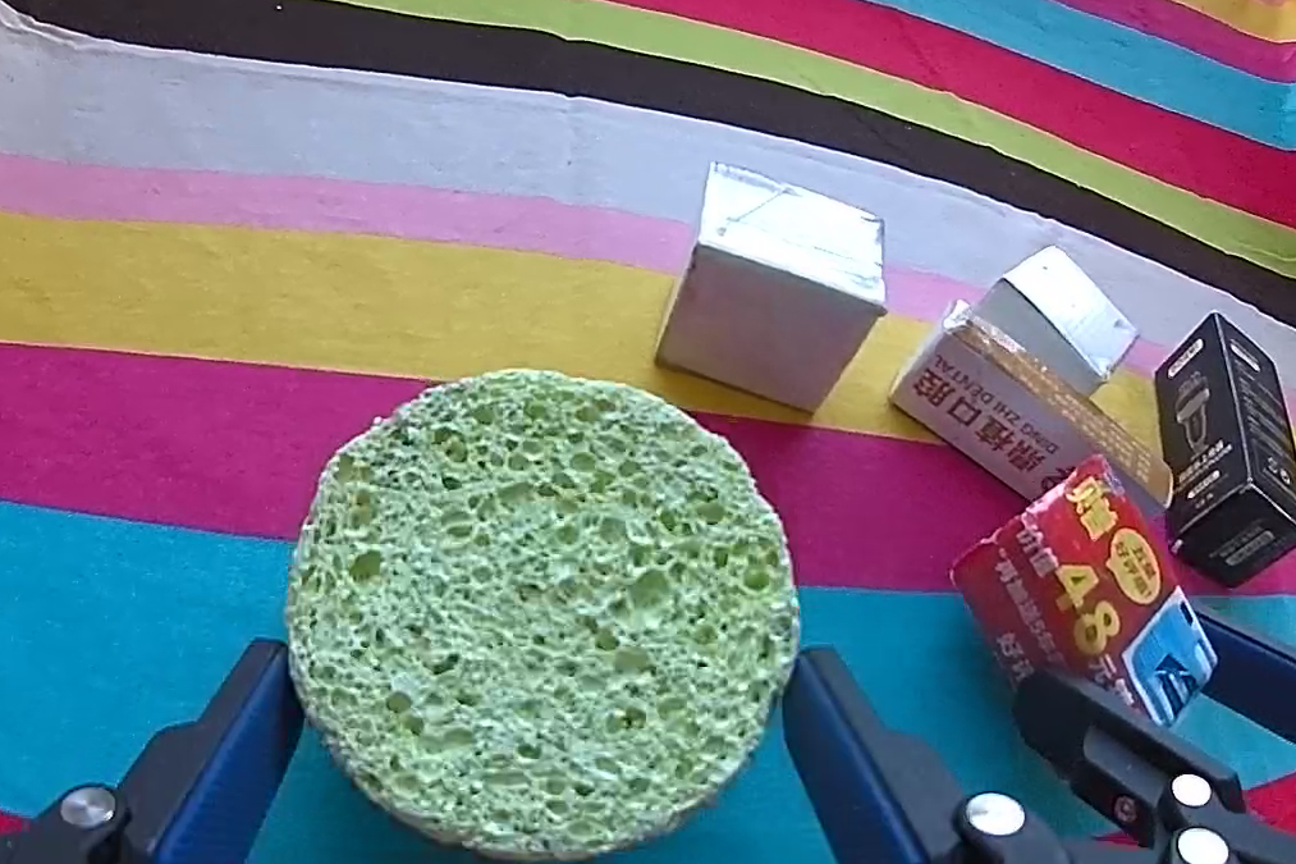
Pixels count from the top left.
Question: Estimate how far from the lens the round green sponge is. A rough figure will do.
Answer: Approximately 11 cm

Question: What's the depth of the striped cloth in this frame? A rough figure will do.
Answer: Approximately 17 cm

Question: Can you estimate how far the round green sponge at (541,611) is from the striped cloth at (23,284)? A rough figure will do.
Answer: Approximately 16 cm

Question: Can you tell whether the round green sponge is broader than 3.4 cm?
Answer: Yes

